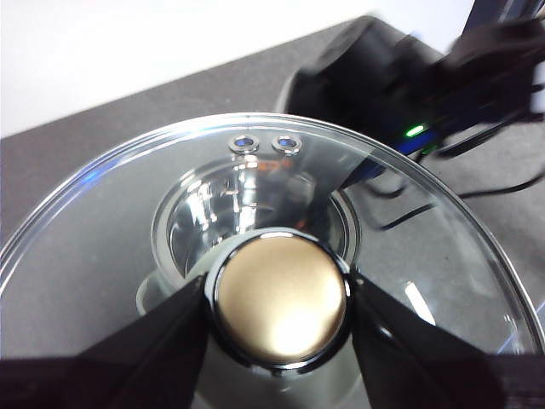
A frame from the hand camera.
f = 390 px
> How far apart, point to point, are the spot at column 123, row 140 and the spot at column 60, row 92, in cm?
I'd say 13.6 cm.
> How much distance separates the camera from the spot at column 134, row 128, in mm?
Close to 746 mm.
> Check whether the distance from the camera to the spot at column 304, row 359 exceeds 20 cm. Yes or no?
no
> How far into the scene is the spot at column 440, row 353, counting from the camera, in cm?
Estimated at 7.9 cm.
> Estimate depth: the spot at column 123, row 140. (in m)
I'd estimate 0.721 m.
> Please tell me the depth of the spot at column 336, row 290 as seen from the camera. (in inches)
Looks like 4.3 in.
